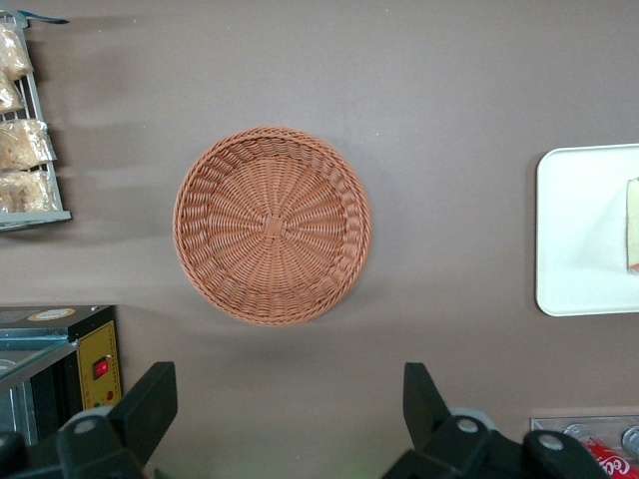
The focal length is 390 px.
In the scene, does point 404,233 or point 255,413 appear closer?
point 404,233

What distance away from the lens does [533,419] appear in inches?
25.56

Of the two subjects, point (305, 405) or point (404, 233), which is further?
point (305, 405)

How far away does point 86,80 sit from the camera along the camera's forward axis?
602 mm

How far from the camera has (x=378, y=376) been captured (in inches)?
25.55

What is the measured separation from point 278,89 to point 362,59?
13.7 cm

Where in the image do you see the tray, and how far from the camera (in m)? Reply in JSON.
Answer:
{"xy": [584, 230], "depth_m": 0.605}

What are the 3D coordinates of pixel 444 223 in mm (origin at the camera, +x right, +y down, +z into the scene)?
(194, -34, 614)

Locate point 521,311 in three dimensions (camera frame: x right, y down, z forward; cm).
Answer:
(32.5, 10.9, 62.8)

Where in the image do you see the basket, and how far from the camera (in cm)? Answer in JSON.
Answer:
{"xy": [273, 226], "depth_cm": 61.2}

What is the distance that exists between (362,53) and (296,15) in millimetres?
116

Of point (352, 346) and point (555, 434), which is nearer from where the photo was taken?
point (555, 434)

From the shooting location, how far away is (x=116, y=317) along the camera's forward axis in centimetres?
65.0

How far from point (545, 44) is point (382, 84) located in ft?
0.815

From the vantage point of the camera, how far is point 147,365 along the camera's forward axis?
66.0 cm

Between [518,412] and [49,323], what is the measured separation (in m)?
0.747

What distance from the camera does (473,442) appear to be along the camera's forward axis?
97mm

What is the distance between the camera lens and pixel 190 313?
0.646 meters

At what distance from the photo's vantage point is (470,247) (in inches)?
24.31

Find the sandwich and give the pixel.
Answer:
(633, 226)
